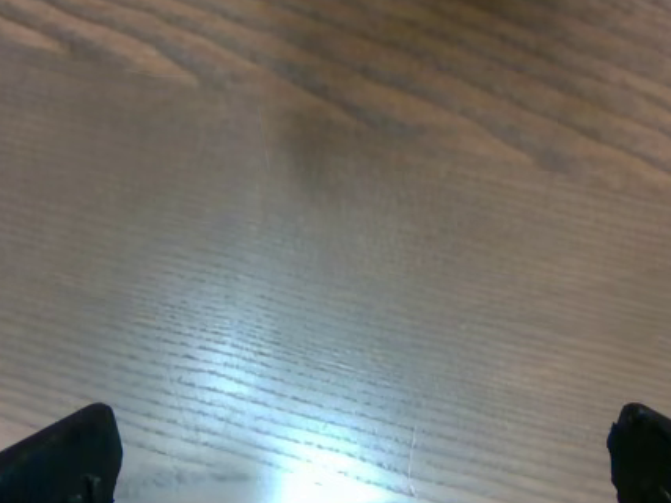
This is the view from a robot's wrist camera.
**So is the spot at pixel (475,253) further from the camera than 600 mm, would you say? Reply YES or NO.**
NO

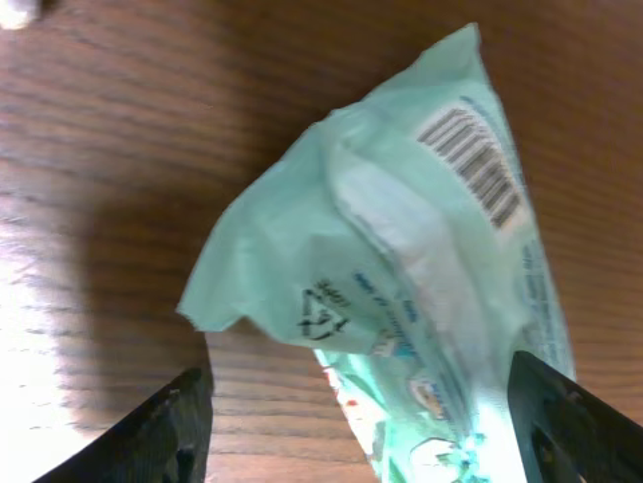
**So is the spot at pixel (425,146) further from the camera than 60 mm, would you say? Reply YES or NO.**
YES

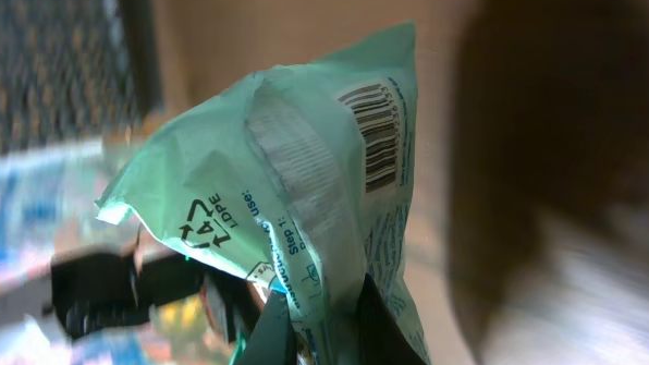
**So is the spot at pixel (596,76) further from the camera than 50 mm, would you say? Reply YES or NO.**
YES

